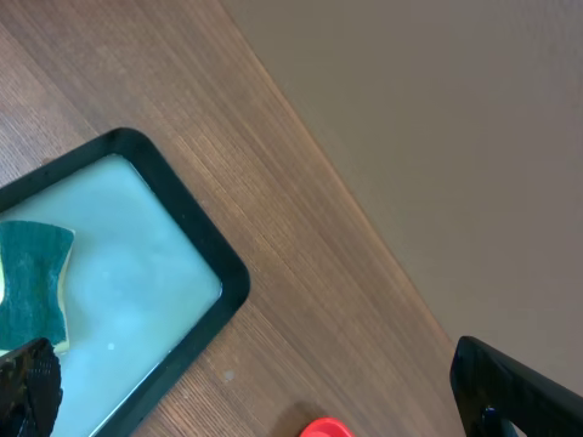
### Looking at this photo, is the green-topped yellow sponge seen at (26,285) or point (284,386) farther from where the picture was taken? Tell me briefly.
Point (284,386), by depth.

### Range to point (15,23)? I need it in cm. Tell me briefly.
Somewhere near 32.5 centimeters.

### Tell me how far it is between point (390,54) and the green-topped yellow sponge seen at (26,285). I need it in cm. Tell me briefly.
Just about 41.2 centimeters.

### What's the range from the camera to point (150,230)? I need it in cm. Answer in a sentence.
Point (150,230) sits about 34.9 centimeters away.

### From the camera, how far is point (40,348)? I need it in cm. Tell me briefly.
About 8.3 centimeters from the camera.

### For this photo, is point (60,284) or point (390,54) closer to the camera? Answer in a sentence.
That would be point (60,284).

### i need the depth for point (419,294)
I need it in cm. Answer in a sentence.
The camera is 60.6 centimeters from point (419,294).

